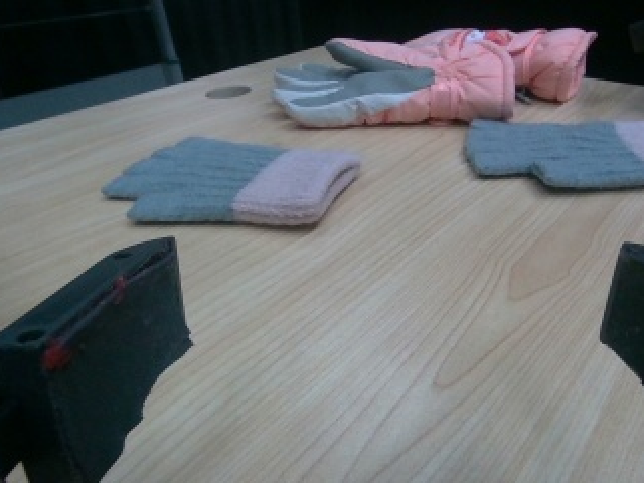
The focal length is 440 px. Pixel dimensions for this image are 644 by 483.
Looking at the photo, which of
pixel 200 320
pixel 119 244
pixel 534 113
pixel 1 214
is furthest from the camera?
pixel 534 113

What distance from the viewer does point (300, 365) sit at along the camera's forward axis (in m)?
0.166

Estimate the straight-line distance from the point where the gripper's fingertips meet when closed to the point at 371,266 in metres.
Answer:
0.101

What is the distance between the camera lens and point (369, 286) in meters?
0.200

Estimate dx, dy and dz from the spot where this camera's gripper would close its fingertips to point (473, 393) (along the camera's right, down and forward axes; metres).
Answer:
(0.035, 0.045, 0.036)

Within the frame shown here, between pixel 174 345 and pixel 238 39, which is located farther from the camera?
pixel 238 39

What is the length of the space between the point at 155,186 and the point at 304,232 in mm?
112

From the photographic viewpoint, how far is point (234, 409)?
0.153m

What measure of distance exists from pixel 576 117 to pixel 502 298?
254 mm

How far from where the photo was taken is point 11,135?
1.383 feet

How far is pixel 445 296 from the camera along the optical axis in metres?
0.190

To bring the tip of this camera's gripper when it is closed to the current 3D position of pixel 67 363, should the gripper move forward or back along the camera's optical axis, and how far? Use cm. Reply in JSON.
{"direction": "back", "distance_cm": 5.0}

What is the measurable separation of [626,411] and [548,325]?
42 millimetres

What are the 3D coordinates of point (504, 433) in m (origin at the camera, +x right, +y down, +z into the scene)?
(0.058, 0.061, 0.135)

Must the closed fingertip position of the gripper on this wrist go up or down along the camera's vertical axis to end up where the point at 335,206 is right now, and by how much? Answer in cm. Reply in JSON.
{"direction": "up", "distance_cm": 2.9}

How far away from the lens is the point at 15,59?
4.547ft

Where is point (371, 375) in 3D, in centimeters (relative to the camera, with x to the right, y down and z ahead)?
(1.8, 4.9, 15.9)

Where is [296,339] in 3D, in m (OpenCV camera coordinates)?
(-0.010, 0.039, 0.178)

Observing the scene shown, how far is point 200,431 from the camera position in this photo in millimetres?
147

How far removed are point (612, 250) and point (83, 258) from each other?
0.893ft

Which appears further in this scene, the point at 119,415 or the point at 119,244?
the point at 119,244

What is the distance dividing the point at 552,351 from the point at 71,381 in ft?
0.516

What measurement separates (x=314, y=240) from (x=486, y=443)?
13.3 cm

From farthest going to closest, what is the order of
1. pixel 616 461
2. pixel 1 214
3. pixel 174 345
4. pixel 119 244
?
pixel 1 214 > pixel 119 244 > pixel 616 461 > pixel 174 345

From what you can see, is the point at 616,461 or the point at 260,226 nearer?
the point at 616,461

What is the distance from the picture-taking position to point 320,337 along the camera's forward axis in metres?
0.178

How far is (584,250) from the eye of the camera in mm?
207
